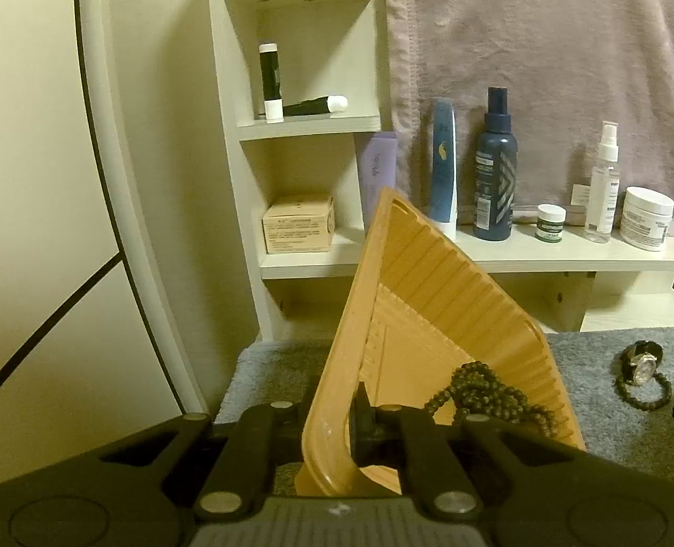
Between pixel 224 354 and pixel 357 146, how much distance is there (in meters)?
0.353

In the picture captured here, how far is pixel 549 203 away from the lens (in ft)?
1.316

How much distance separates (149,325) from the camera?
1.562 ft

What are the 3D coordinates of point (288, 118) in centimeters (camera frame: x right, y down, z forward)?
(-4.2, -13.4, 32.5)

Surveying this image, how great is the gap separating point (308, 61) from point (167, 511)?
0.405m

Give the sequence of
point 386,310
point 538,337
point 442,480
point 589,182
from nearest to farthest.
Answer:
point 442,480 < point 386,310 < point 538,337 < point 589,182

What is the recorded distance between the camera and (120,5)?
33.0 centimetres

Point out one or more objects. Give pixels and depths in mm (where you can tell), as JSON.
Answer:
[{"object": "orange tray", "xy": [429, 322], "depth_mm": 351}, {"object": "mirror", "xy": [1, 167]}, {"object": "mauve towel", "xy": [536, 70], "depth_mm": 336}]

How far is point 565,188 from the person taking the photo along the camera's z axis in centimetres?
39.1

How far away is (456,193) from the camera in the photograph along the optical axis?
0.396 meters

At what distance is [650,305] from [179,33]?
683 millimetres

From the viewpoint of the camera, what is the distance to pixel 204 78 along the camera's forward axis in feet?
1.251

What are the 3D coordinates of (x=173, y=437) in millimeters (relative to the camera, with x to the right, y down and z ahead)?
(-36, 35, 76)

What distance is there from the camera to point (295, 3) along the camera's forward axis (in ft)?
1.065

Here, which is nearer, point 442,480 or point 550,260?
point 442,480

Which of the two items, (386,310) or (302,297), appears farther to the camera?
(302,297)

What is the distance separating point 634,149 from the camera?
356 mm

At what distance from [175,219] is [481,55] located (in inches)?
15.41
